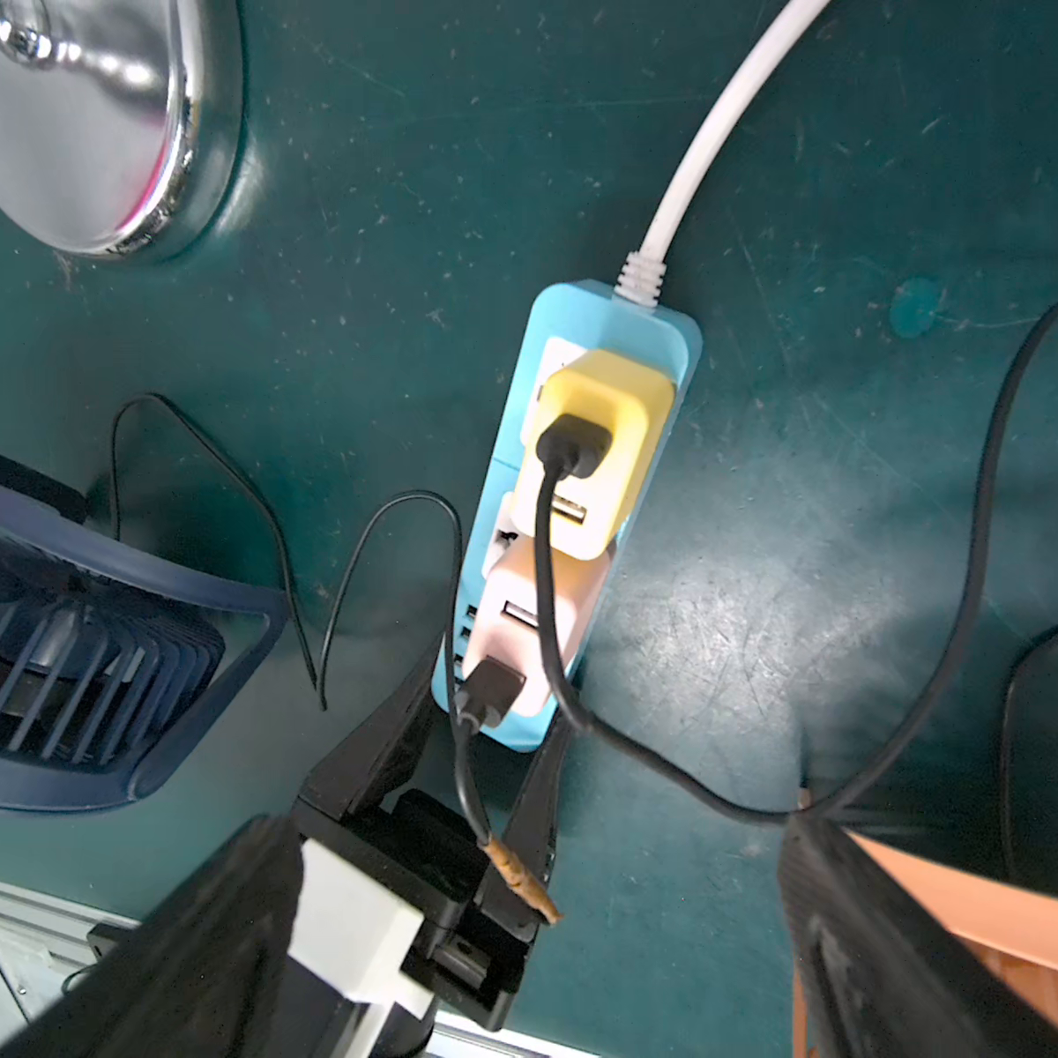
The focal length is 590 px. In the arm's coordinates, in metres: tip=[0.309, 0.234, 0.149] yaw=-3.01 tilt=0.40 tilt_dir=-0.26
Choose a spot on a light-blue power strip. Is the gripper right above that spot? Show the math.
Light-blue power strip: at (581, 317)
Spot straight below the gripper: (657, 553)
Offset right in the image ≈ -0.021 m
Offset up in the image ≈ 0.077 m
Image right, in the arm's axes = (cos(yaw), sin(yaw)) = (cos(-3.01), sin(-3.01)) = (-0.991, -0.131)
Image up, in the arm's axes = (-sin(yaw), cos(yaw)) = (0.131, -0.991)
Move = offset right × image right + offset up × image up = -0.021 × (-0.991, -0.131) + 0.077 × (0.131, -0.991) = (0.031, -0.074) m
Goal = tip + move = (0.309, 0.234) + (0.031, -0.074) = (0.340, 0.160) m
Distance to move = √(0.031² + (-0.074)²) = 0.080 m
Lined up (within 0.02 m)? 0.080 ≥ 0.02, so no
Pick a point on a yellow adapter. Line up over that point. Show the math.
Yellow adapter: at (605, 387)
Spot straight below the gripper: (657, 553)
Offset right in the image ≈ -0.005 m
Offset up in the image ≈ 0.063 m
Image right, in the arm's axes = (cos(yaw), sin(yaw)) = (cos(-3.01), sin(-3.01)) = (-0.991, -0.131)
Image up, in the arm's axes = (-sin(yaw), cos(yaw)) = (0.131, -0.991)
Move = offset right × image right + offset up × image up = -0.005 × (-0.991, -0.131) + 0.063 × (0.131, -0.991) = (0.013, -0.062) m
Goal = tip + move = (0.309, 0.234) + (0.013, -0.062) = (0.322, 0.172) m
Distance to move = √(0.013² + (-0.062)²) = 0.063 m
Already lined up (within 0.02 m)? 0.063 ≥ 0.02, so no
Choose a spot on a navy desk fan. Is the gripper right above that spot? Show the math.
Navy desk fan: at (11, 677)
Spot straight below the gripper: (657, 553)
Offset right in the image ≈ -0.210 m
Offset up in the image ≈ -0.038 m
Image right, in the arm's axes = (cos(yaw), sin(yaw)) = (cos(-3.01), sin(-3.01)) = (-0.991, -0.131)
Image up, in the arm's axes = (-sin(yaw), cos(yaw)) = (0.131, -0.991)
Move = offset right × image right + offset up × image up = -0.210 × (-0.991, -0.131) + (-0.038) × (0.131, -0.991) = (0.203, 0.065) m
Goal = tip + move = (0.309, 0.234) + (0.203, 0.065) = (0.512, 0.299) m
Distance to move = √(0.203² + 0.065²) = 0.213 m
Lined up (within 0.02 m)? 0.213 ≥ 0.02, so no
